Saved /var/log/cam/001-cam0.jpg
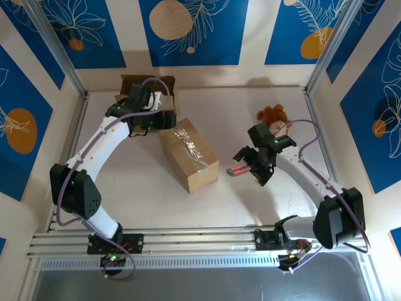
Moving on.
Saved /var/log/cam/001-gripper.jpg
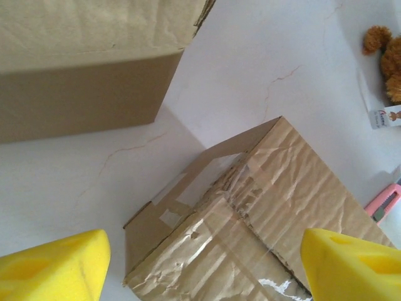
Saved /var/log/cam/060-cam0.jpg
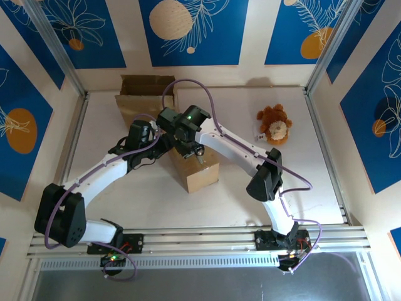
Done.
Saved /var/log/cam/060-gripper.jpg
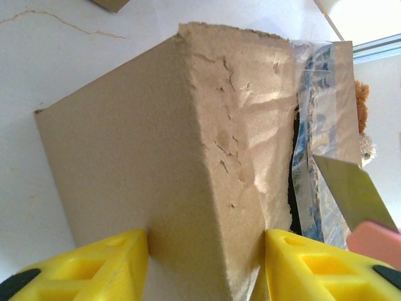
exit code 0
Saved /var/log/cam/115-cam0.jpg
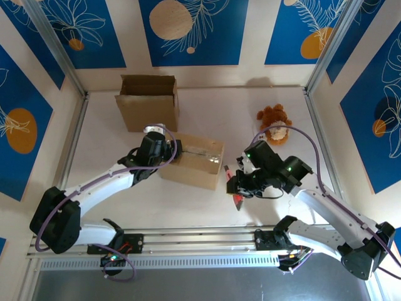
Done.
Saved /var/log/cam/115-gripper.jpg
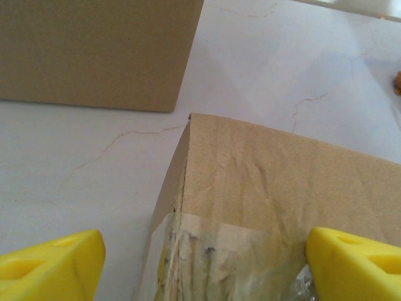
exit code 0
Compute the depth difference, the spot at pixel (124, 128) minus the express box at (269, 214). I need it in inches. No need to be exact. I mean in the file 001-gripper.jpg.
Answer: Depth difference is 5 in.
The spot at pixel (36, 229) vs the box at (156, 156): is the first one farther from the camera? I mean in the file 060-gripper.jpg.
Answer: Yes.
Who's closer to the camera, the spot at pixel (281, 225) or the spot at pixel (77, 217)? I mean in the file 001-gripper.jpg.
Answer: The spot at pixel (281, 225), I think.
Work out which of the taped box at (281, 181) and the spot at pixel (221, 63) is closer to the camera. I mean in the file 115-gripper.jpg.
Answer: Closer: the taped box at (281, 181)
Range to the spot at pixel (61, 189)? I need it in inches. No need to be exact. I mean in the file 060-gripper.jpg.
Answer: About 6 in.
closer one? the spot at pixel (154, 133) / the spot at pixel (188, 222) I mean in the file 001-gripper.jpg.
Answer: It's the spot at pixel (188, 222).
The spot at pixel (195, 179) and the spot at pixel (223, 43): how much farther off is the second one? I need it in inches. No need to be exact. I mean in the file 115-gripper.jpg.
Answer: Close to 10 in.
